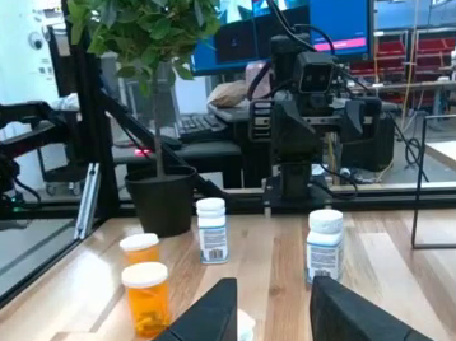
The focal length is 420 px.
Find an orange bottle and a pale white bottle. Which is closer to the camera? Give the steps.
Orange bottle: at (144, 278), depth ~ 40.8 cm
Pale white bottle: at (325, 237), depth ~ 47.9 cm
Compare the depths: 40.8 < 47.9
Closer: orange bottle
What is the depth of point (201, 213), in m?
0.572
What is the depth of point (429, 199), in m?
0.705
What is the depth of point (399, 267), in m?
0.521
